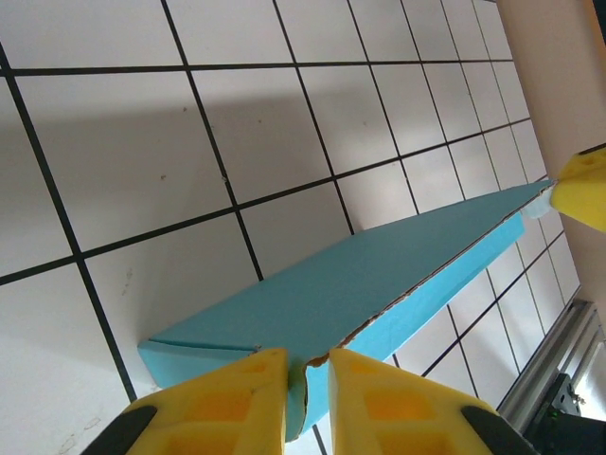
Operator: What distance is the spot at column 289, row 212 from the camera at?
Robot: Roughly 28.5 cm.
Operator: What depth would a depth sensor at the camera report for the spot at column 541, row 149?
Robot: Roughly 65.6 cm.
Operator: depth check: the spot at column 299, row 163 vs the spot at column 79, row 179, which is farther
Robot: The spot at column 299, row 163.
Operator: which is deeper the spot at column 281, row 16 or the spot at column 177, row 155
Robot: The spot at column 281, row 16.
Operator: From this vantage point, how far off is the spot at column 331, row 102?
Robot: Roughly 33.3 cm.
